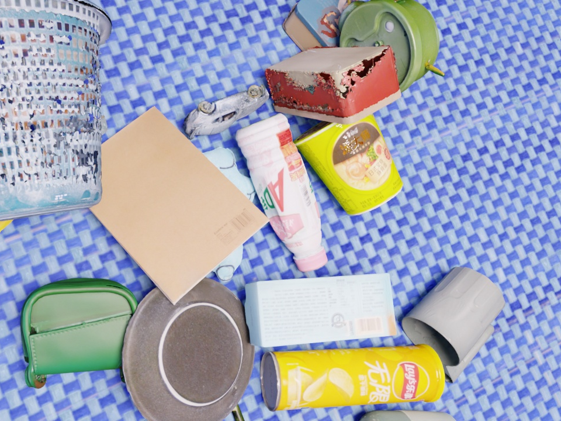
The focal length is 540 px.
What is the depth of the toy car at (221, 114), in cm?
68.9
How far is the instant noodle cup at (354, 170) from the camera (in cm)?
69.2
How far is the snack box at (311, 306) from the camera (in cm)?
64.1
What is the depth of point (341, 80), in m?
0.616
